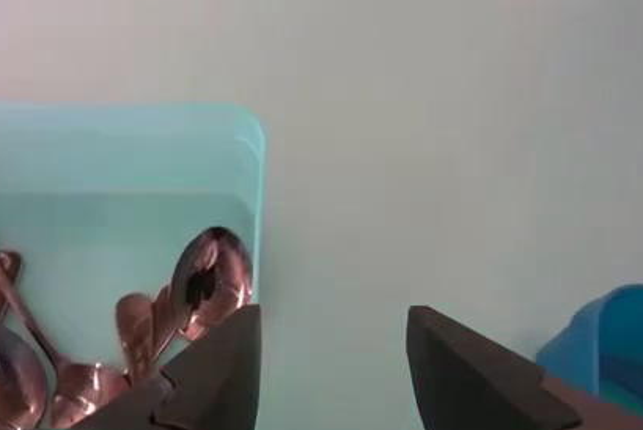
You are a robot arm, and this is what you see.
Lining up with the green tray at x=252, y=153 — what's the left/right and up/down move for the gripper? Give it in inches. Number only. Use signs: + is right and down.
(-1.1, -0.4)
Would the gripper still be short of the green tray at x=252, y=153 after advancing 10 in in the direction it points?
no
